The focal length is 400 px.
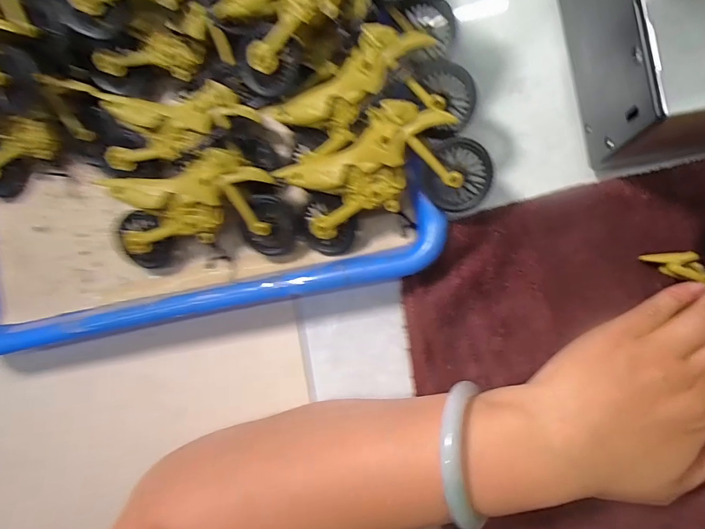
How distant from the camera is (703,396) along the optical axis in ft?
0.565

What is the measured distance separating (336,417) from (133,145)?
211 millimetres

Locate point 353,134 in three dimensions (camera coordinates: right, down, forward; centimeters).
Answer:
(0.1, -7.4, 22.8)

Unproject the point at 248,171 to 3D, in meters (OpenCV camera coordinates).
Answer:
(-0.060, -0.055, 0.241)

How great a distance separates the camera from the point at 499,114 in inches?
9.51

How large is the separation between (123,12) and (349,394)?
268 mm

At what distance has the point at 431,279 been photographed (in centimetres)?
23.2

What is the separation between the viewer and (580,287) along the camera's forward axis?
0.721ft

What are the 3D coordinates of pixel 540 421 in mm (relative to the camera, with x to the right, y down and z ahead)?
(89, 74, 181)

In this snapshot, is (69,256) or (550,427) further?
(69,256)

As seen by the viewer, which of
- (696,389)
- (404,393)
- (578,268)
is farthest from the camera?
(404,393)

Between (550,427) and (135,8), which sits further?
(135,8)

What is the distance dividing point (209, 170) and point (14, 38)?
0.477 ft

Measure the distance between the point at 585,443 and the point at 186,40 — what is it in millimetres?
314

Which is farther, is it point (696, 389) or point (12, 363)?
point (12, 363)

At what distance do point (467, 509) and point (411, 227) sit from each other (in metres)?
0.145

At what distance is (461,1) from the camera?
0.249 metres

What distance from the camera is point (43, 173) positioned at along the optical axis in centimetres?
28.7

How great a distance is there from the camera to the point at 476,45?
0.246m

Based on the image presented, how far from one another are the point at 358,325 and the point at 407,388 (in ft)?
0.161

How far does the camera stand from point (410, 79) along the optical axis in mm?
204

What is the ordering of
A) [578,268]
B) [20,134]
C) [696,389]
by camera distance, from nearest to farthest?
[696,389]
[578,268]
[20,134]

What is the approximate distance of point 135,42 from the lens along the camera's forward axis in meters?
0.263
